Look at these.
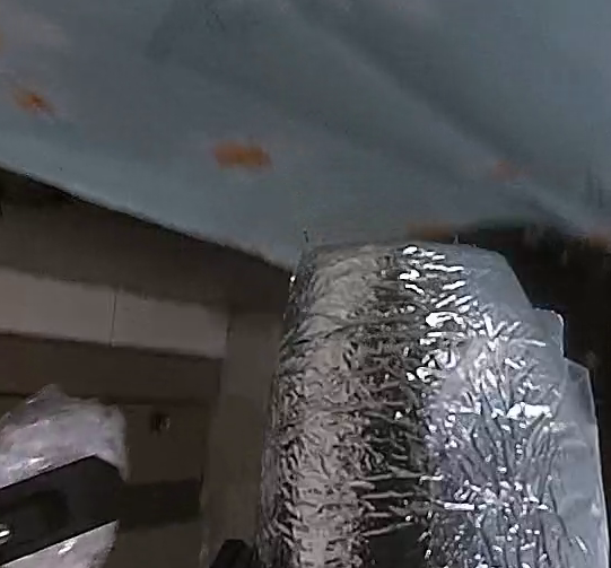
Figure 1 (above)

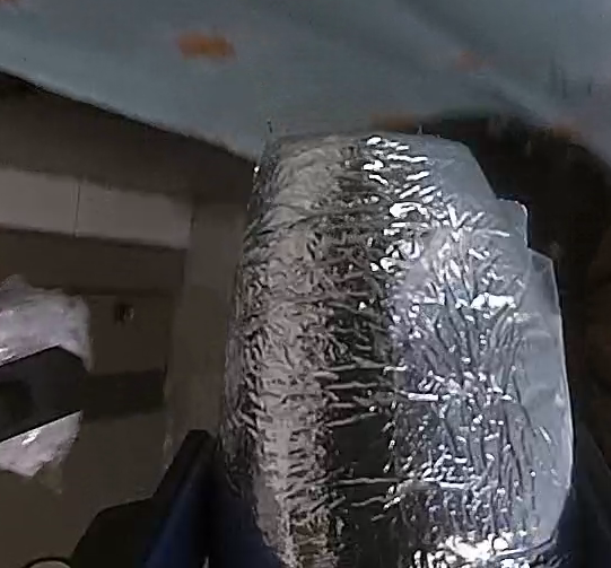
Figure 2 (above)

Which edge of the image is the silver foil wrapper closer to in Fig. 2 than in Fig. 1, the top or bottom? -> top
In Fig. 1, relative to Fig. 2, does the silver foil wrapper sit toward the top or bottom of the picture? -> bottom
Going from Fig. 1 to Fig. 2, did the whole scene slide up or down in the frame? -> up
